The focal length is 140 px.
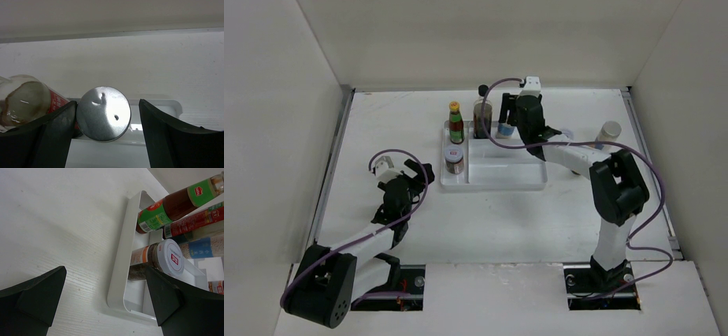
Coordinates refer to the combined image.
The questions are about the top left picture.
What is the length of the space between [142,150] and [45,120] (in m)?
0.222

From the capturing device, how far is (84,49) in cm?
37.9

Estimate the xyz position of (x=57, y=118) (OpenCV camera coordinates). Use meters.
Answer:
(-0.039, 0.024, 0.097)

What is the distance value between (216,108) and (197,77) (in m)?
0.075

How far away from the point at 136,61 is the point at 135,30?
0.111m

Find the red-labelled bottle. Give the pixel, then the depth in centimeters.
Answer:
(56,101), 16.8 centimeters

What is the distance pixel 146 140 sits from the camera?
12.1cm

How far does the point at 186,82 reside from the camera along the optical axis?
30.2 cm

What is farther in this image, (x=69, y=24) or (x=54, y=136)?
(x=69, y=24)

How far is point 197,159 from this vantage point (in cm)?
5.4

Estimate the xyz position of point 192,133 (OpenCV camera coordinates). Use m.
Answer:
(0.031, 0.019, 0.052)

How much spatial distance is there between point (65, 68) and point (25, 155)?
322mm

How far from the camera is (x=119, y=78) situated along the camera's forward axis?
32.9 cm

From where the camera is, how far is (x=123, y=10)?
34.1 centimetres

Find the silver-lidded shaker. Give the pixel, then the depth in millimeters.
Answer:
(101, 118), 121 millimeters

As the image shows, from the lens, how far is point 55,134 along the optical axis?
9.3 cm

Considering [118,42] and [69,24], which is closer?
[118,42]

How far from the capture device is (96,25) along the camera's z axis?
398mm

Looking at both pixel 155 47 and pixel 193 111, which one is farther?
pixel 155 47
